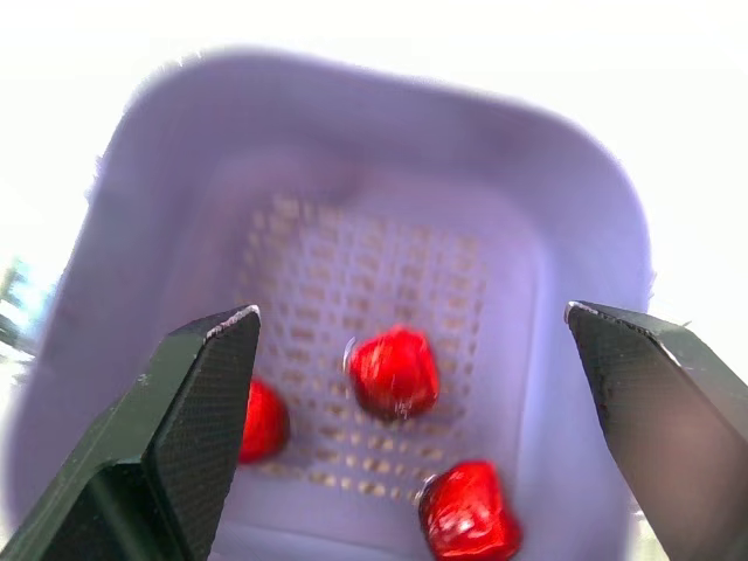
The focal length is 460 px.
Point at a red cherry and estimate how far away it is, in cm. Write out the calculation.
Location: (469, 523)
Edge pixels: (425, 537), (505, 502)
Size in the image = √((505 − 425)² + (537 − 502)²) = 87 px
True size ≈ 2.9 cm
Depth = focal length × true size / size in the image = 460 × 2.9 / 87 = 15.3 cm
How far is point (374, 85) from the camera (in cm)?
16.4
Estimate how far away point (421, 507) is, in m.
0.16
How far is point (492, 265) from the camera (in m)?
0.18
